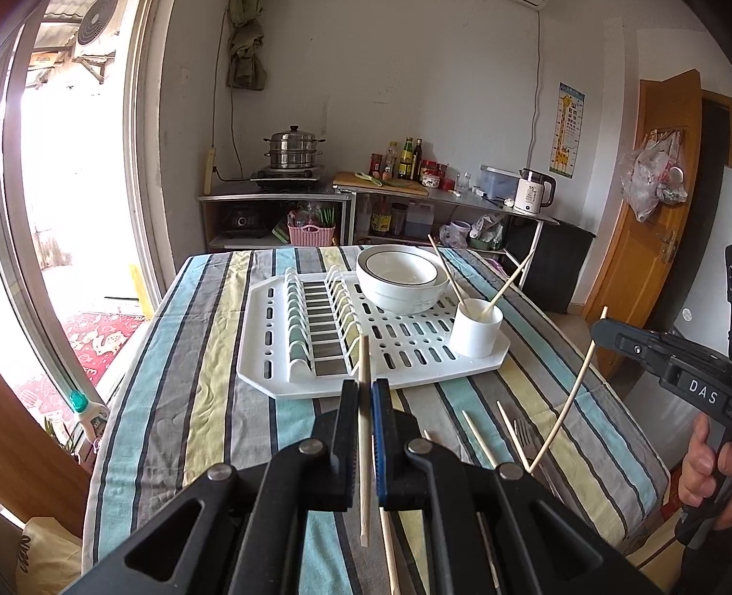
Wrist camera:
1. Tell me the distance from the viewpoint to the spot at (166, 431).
The spot at (166, 431) sits about 0.8 feet away.
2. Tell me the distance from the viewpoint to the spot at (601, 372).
The spot at (601, 372) sits about 4.4 feet away.
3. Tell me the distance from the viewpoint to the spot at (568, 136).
The spot at (568, 136) sits about 4.8 feet away.
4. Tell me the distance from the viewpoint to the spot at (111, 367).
The spot at (111, 367) sits about 3.4 feet away.
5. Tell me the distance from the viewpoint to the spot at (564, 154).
The spot at (564, 154) sits about 5.0 feet away.
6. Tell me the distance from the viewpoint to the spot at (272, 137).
The spot at (272, 137) sits about 4.1 feet away.
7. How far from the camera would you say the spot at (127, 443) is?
0.7 feet, roughly.
